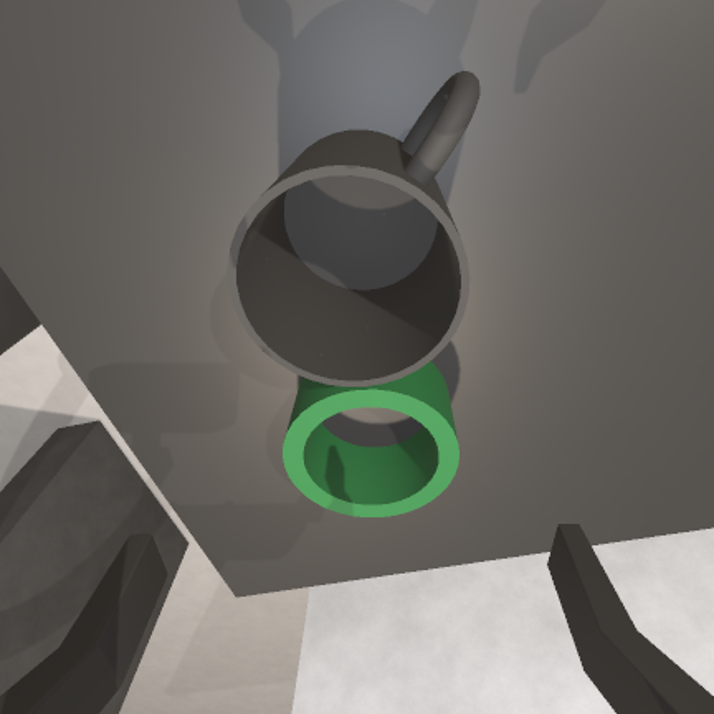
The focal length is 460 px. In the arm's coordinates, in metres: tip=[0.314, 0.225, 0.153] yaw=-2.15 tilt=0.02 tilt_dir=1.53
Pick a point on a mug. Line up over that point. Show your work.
Mug: pixel (357, 252)
Where the gripper would land: (374, 272)
Gap right in the image ≈ -0.008 m
Gap up in the image ≈ 0.013 m
Image right, in the arm's axes = (cos(yaw), sin(yaw)) = (cos(-2.15), sin(-2.15)) = (-0.547, -0.837)
Image up, in the arm's axes = (-sin(yaw), cos(yaw)) = (0.837, -0.547)
Move = gap right × image right + gap up × image up = -0.008 × (-0.547, -0.837) + 0.013 × (0.837, -0.547) = (0.015, 0.000) m
Target = tip + move = (0.314, 0.225) + (0.015, 0.000) = (0.329, 0.225) m
Distance to move = √(0.015² + 0.000²) = 0.015 m
Lined up before moving (within 0.02 m)? 0.015 < 0.02, so yes
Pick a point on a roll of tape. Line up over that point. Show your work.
Roll of tape: pixel (366, 468)
Where the gripper would land: (374, 272)
Gap right in the image ≈ -0.008 m
Gap up in the image ≈ -0.131 m
Image right, in the arm's axes = (cos(yaw), sin(yaw)) = (cos(-2.15), sin(-2.15)) = (-0.547, -0.837)
Image up, in the arm's axes = (-sin(yaw), cos(yaw)) = (0.837, -0.547)
Move = gap right × image right + gap up × image up = -0.008 × (-0.547, -0.837) + (-0.131) × (0.837, -0.547) = (-0.105, 0.078) m
Target = tip + move = (0.314, 0.225) + (-0.105, 0.078) = (0.209, 0.303) m
Distance to move = √((-0.105)² + 0.078²) = 0.131 m
Lined up before moving (within 0.02 m)? 0.131 ≥ 0.02, so no
